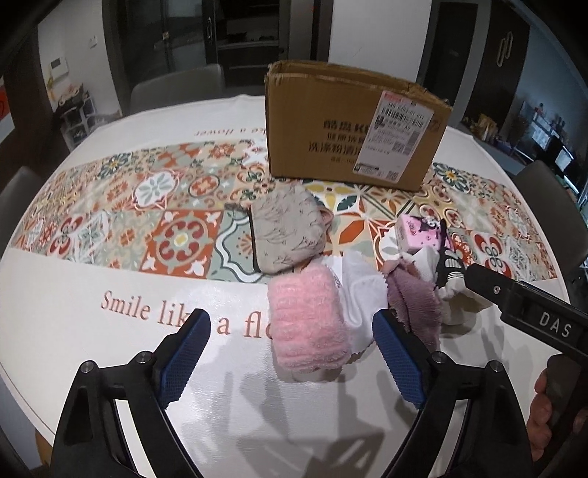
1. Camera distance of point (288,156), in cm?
28 cm
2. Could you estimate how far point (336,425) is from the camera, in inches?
6 in
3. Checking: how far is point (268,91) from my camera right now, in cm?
21 cm
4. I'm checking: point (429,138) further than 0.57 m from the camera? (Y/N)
N
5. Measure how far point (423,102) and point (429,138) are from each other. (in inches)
2 in
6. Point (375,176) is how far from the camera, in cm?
29 cm
